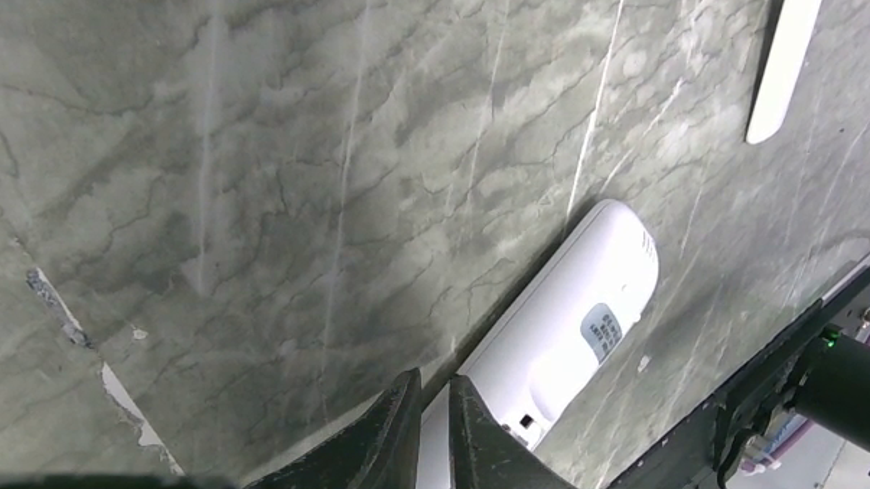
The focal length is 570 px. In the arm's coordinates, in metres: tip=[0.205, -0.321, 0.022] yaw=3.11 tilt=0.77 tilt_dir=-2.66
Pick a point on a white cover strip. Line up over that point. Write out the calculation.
White cover strip: at (785, 55)
Spot straight below the gripper: (409, 365)
Error right in the image ≈ 0.159 m
Error up in the image ≈ 0.071 m
Image right, in the arm's axes = (cos(yaw), sin(yaw)) = (cos(3.11), sin(3.11)) = (-1.000, 0.032)
Image up, in the arm's axes = (-sin(yaw), cos(yaw)) = (-0.032, -1.000)
Move = error right * image right + error up * image up = 0.159 * (-1.000, 0.032) + 0.071 * (-0.032, -1.000) = (-0.161, -0.066) m
New position = tip + move = (0.205, -0.321) + (-0.161, -0.066) = (0.044, -0.387) m
Distance to move = sqrt((-0.161)^2 + (-0.066)^2) = 0.174 m
Lined up before the move (within 0.02 m)? 0.174 >= 0.02, so no
